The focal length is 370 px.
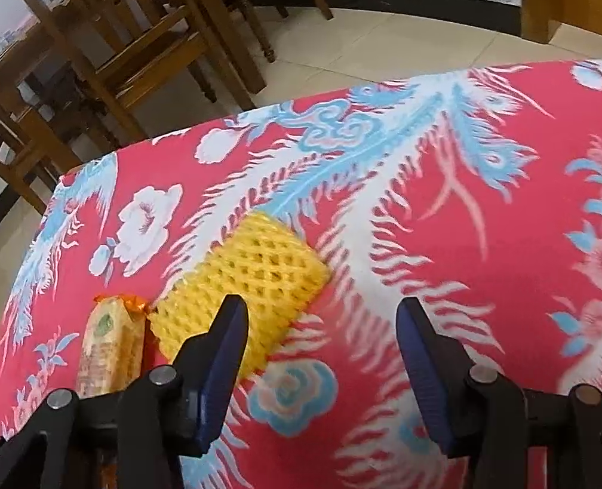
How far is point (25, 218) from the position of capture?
5.653 feet

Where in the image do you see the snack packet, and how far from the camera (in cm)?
(111, 347), 15.5 cm

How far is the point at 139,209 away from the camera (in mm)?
250

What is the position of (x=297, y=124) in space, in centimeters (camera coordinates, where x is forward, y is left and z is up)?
(23.5, 0.3, 7.9)

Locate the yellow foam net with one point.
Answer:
(245, 281)

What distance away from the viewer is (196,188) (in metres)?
0.24

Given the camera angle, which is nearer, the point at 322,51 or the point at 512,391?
the point at 512,391

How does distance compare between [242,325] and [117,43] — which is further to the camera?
[117,43]

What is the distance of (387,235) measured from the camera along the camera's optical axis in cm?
16.7

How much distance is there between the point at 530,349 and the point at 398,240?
7.7 cm

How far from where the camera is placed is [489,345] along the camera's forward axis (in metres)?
0.12

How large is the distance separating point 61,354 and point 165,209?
128mm

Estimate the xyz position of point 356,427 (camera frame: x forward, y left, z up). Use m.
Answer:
(0.128, -0.020, -0.071)

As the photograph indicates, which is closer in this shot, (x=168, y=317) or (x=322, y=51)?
(x=168, y=317)

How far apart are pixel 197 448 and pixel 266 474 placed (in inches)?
3.01

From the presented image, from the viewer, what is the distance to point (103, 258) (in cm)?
23.8

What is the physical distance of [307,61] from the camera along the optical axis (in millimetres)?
1360

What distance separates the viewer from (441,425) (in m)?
0.07

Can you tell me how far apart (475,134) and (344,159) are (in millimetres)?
75
